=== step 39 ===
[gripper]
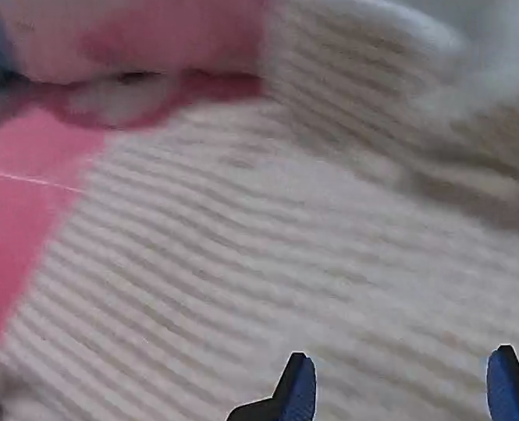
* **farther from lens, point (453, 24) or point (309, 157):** point (309, 157)
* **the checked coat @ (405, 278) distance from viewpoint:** 20.1 cm
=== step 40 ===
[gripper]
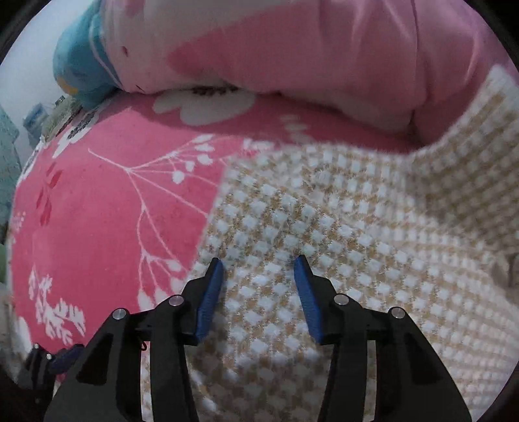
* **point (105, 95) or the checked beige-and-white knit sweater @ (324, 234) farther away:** point (105, 95)
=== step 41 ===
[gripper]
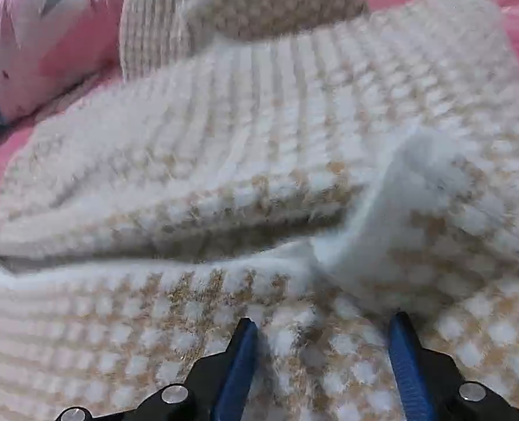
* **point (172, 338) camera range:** 11.5 cm
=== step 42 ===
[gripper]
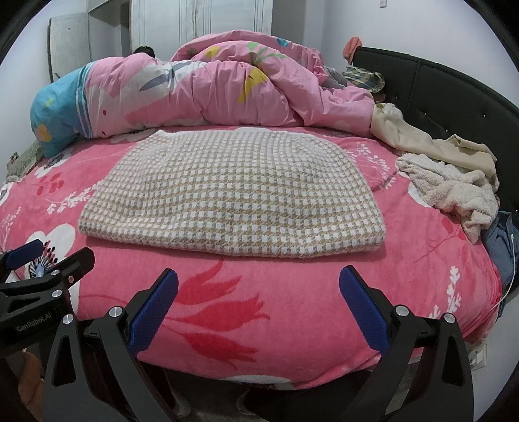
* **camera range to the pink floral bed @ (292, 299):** 21.7 cm
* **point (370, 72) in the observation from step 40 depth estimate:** 10.0 cm
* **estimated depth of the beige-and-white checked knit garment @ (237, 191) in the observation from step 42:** 27.0 cm
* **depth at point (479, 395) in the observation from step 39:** 15.5 cm
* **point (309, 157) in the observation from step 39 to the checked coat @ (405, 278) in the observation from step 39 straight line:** 10.7 cm
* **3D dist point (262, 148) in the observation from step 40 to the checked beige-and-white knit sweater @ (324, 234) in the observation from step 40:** 10.9 cm
